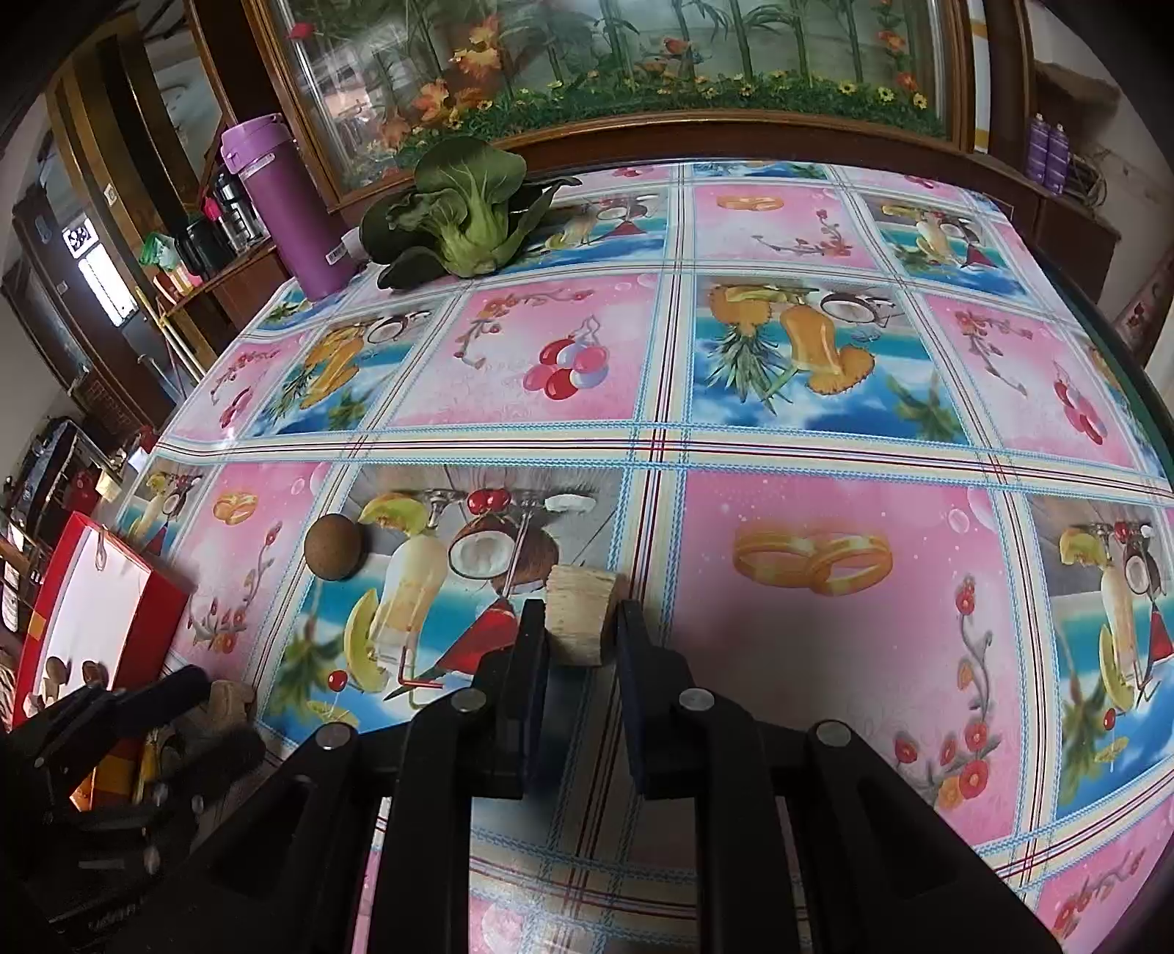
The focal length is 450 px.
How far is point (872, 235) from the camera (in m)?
0.24
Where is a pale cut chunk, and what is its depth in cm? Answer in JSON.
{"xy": [580, 615], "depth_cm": 11.4}
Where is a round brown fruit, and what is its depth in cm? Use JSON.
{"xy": [334, 547], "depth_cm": 14.9}
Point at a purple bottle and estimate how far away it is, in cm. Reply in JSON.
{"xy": [287, 206], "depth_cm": 29.3}
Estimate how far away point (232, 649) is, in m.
0.15
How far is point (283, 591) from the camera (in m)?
0.17
